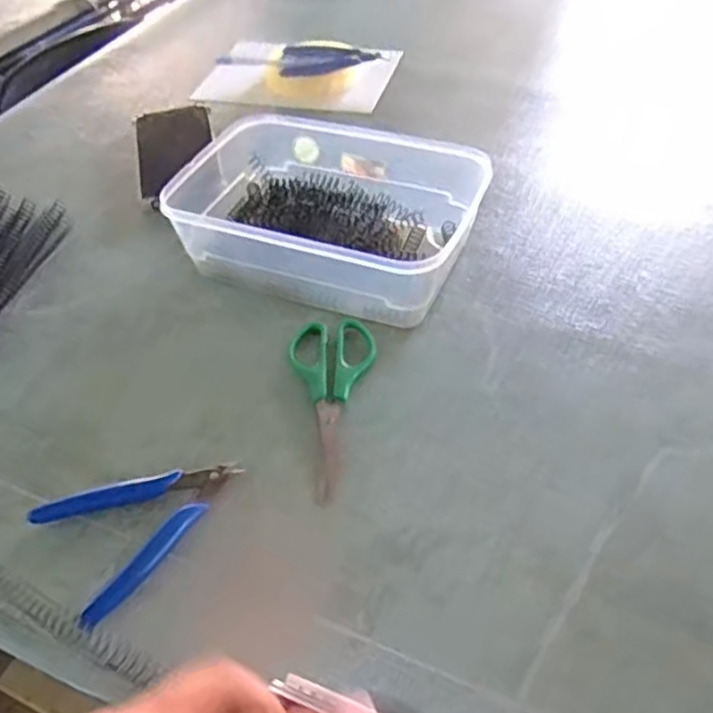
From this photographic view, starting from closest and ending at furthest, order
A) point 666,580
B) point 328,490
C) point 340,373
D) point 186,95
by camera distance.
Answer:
point 666,580, point 328,490, point 340,373, point 186,95

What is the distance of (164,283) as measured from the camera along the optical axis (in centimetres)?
59.8

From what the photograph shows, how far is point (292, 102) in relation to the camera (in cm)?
82.4

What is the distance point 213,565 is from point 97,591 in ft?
0.213

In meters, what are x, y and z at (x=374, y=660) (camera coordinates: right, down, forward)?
(0.009, 0.155, 0.363)

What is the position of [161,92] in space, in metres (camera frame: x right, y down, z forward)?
(-0.236, -0.319, 0.860)

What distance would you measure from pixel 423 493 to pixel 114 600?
18.6 centimetres

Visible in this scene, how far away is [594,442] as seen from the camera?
1.475 ft

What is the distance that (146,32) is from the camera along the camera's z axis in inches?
38.30

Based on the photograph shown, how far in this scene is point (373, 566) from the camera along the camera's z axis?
1.314 ft

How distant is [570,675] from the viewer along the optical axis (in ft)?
1.163

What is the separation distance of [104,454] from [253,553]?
0.135 m

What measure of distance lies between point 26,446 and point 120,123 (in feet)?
1.457

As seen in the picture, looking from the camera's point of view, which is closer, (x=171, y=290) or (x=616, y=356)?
(x=616, y=356)

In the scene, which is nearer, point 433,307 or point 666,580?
point 666,580

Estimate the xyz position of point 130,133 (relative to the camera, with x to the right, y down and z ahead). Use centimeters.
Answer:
(-24.3, -24.0, 76.6)

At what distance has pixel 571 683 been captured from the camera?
35.2 centimetres

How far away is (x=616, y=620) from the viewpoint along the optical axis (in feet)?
1.214

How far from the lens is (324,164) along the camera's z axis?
63.8cm

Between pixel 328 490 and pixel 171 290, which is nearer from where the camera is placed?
pixel 328 490

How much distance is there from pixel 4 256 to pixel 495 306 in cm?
42.0

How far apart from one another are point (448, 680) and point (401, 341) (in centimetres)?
24.0

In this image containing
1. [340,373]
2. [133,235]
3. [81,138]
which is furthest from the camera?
[81,138]
